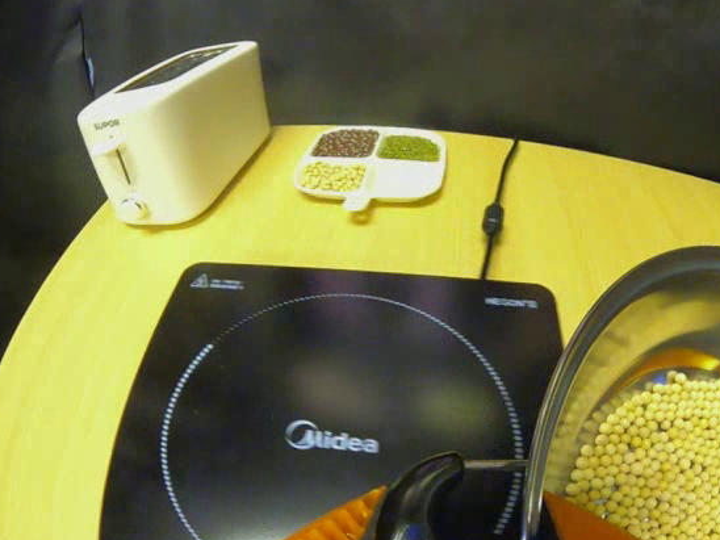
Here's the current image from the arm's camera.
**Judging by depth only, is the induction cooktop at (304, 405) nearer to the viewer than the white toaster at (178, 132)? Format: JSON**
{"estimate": true}

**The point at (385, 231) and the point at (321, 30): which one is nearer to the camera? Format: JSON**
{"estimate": "point at (385, 231)"}

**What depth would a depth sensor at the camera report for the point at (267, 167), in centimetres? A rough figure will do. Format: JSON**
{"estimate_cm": 47}

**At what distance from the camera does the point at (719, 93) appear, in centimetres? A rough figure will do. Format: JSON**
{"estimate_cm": 33}

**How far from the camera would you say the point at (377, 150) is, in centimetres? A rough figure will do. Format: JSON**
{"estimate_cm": 45}

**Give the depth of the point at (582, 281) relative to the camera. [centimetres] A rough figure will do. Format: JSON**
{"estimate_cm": 32}

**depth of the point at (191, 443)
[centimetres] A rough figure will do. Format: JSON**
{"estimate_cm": 20}

